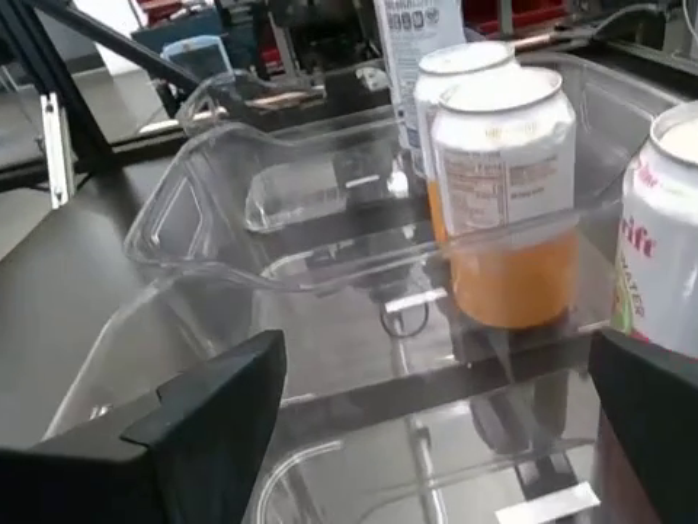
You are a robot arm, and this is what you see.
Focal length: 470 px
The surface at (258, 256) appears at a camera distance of 15.5 in.
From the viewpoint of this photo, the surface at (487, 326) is 10.1 in away.
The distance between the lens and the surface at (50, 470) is 1.8 in.
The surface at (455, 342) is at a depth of 10.4 in.
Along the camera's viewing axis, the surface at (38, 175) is 27.8 in out.
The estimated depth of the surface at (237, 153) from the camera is 14.1 in.
